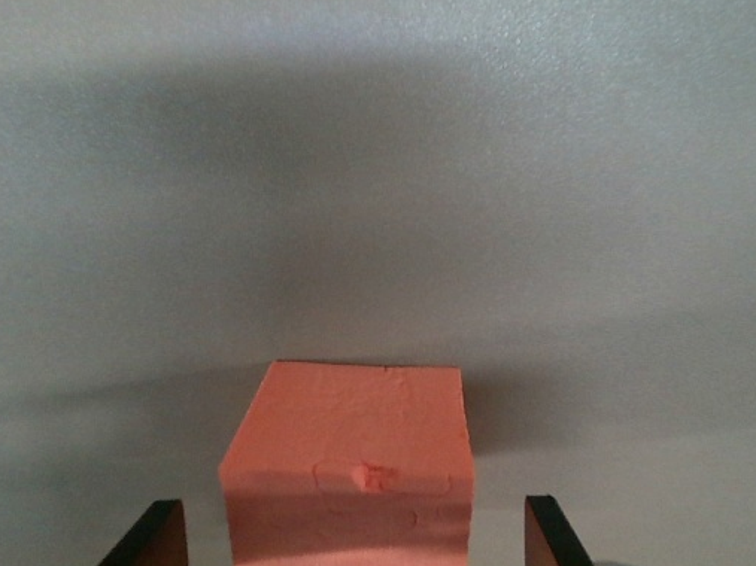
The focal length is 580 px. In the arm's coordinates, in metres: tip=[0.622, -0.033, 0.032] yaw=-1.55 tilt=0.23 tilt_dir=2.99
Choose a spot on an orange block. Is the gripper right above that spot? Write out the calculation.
Orange block: pixel (345, 507)
Spot straight below the gripper: (356, 508)
Offset right in the image ≈ -0.001 m
Offset up in the image ≈ 0.020 m
Image right, in the arm's axes = (cos(yaw), sin(yaw)) = (cos(-1.55), sin(-1.55)) = (0.021, -1.000)
Image up, in the arm's axes = (-sin(yaw), cos(yaw)) = (1.000, 0.021)
Move = offset right * image right + offset up * image up = -0.001 * (0.021, -1.000) + 0.020 * (1.000, 0.021) = (0.020, 0.001) m
Goal = tip + move = (0.622, -0.033) + (0.020, 0.001) = (0.642, -0.032) m
Distance to move = sqrt(0.020^2 + 0.001^2) = 0.02002 m
Lined up (within 0.02 m)? 0.02002 >= 0.02, so no
